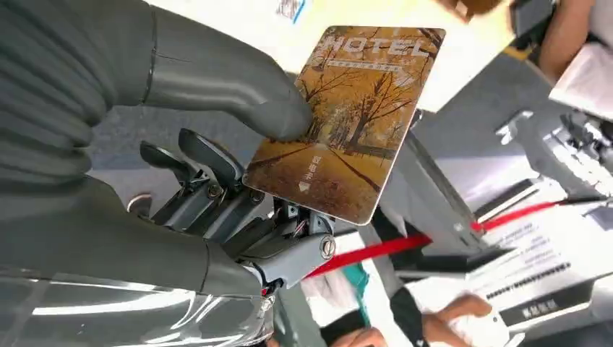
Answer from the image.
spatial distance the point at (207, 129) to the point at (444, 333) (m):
1.96
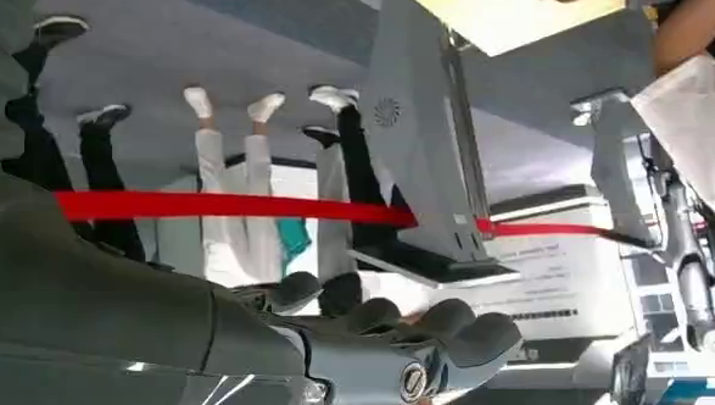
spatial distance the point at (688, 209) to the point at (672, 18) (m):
1.14
